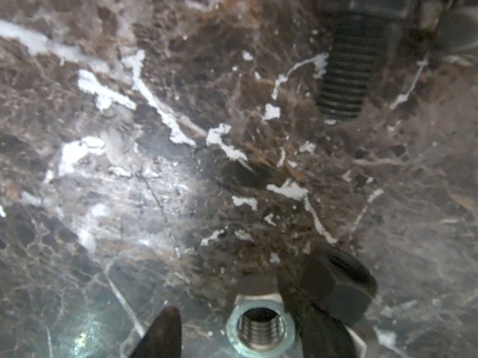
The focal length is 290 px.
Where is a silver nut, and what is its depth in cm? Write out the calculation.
Pixel: (261, 331)
Endpoints: (225, 331), (284, 307)
Apparent span = √((284 − 225)² + (331 − 307)²) = 64 px
Real span ≈ 2.4 cm
Depth = focal length × real span ÷ apparent span = 290 × 2.4 ÷ 64 = 10.9 cm
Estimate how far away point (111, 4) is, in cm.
8.9
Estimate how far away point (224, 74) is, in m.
0.092
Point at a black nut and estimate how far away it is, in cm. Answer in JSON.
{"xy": [337, 283], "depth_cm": 8.6}
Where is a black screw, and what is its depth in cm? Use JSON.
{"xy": [366, 0], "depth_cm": 6.6}
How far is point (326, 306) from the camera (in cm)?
8.9
